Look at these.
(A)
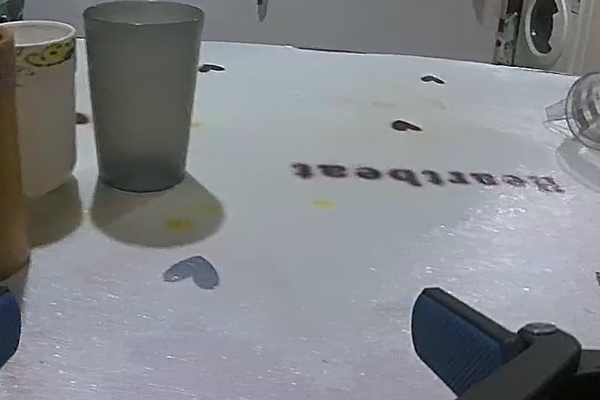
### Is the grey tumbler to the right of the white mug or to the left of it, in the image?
Right.

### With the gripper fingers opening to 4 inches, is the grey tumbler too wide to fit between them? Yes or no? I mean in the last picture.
No.

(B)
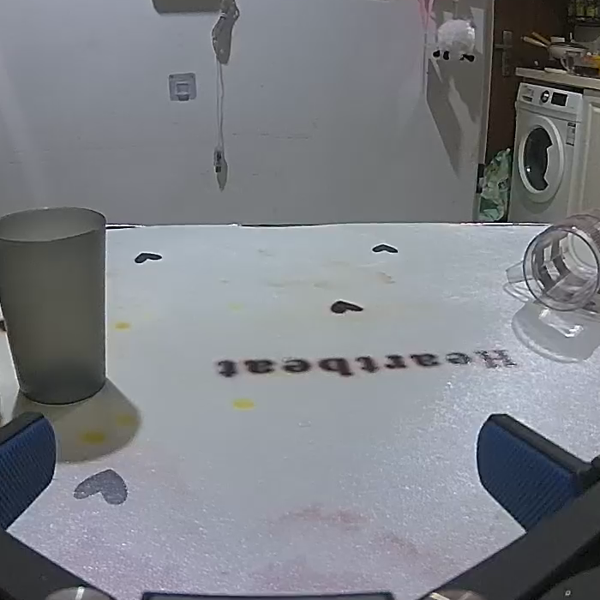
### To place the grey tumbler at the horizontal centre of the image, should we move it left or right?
Right.

